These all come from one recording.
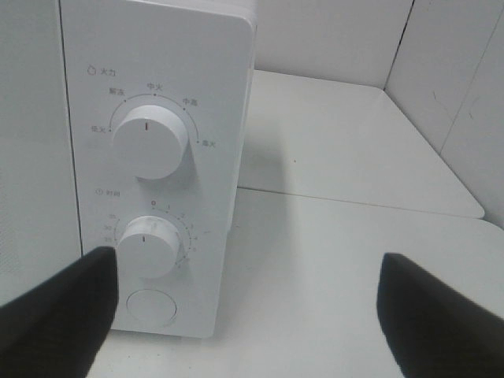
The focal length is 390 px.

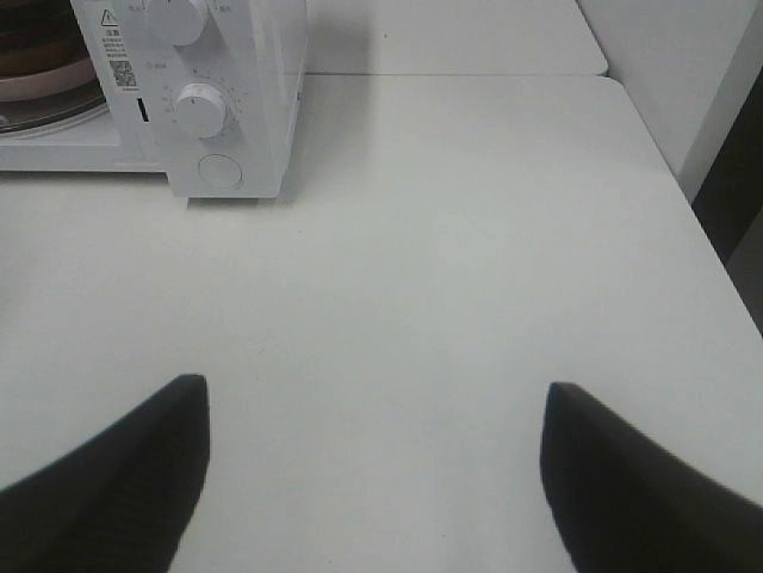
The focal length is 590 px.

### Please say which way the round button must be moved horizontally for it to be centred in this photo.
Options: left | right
right

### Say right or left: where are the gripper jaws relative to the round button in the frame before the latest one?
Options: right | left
right

